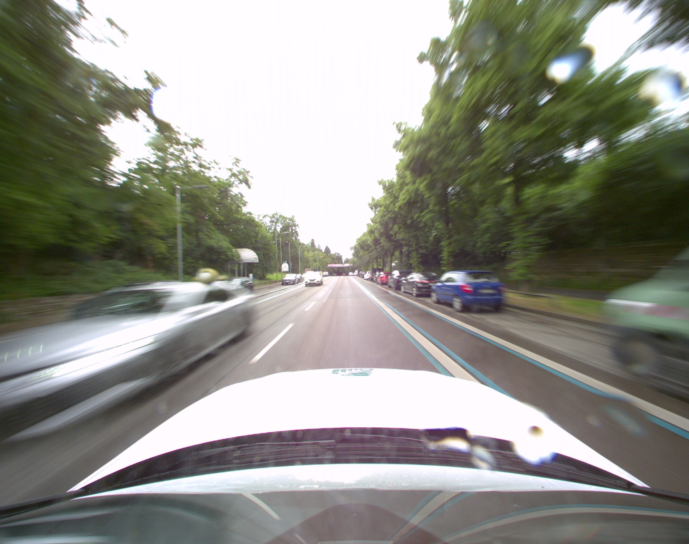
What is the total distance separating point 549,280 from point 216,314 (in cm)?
1810

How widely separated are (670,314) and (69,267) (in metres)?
22.1

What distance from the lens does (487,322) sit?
7372 millimetres

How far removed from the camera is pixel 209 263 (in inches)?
1019

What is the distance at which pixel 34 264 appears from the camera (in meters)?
13.5

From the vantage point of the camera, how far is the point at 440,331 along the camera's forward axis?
640 cm

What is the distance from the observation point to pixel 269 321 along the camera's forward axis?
8304 millimetres

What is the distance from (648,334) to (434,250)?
36.1 meters

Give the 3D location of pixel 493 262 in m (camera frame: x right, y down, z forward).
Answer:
(13.29, -0.77, 23.83)

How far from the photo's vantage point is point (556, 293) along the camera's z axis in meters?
10.8

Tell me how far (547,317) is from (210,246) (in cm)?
2798

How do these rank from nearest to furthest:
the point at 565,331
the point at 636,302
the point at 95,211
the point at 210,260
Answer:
1. the point at 636,302
2. the point at 565,331
3. the point at 95,211
4. the point at 210,260

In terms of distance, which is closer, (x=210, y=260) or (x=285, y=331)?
(x=285, y=331)

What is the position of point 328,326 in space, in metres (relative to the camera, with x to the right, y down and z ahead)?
(-0.60, 1.56, 7.27)

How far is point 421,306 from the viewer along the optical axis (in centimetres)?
1052

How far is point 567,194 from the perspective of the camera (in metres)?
14.0

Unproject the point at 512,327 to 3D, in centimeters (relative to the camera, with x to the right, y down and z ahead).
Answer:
(414, 144, 654)

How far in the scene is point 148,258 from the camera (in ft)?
66.0

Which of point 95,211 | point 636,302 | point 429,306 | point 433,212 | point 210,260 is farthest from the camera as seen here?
point 210,260

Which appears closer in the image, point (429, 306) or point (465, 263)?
point (429, 306)

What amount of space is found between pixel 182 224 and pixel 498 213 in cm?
2272

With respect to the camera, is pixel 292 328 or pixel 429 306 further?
pixel 429 306

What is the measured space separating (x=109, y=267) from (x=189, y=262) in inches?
255
